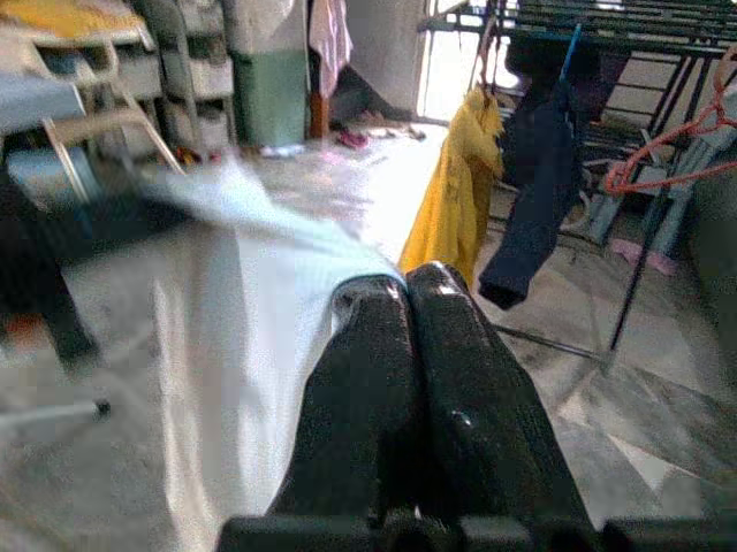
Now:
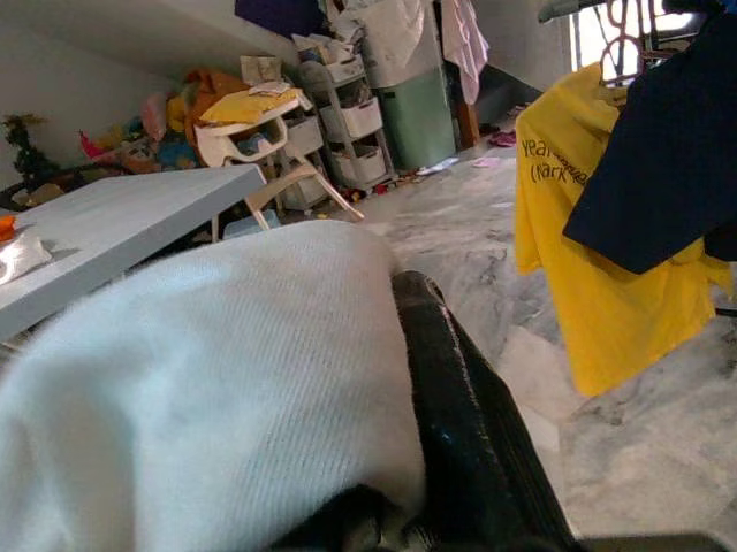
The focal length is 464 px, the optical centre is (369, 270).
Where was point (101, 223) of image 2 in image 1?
out of view
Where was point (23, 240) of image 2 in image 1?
out of view
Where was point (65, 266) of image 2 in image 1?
out of view
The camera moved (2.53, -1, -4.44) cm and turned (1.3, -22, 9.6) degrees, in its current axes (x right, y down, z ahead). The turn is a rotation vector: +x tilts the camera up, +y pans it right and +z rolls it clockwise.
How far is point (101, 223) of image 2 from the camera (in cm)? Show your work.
Same point in image 1: out of view, so can't triangulate
Estimated depth: about 92.7 cm
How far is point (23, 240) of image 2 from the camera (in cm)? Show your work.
Same point in image 1: out of view, so can't triangulate
Estimated depth: about 85.0 cm
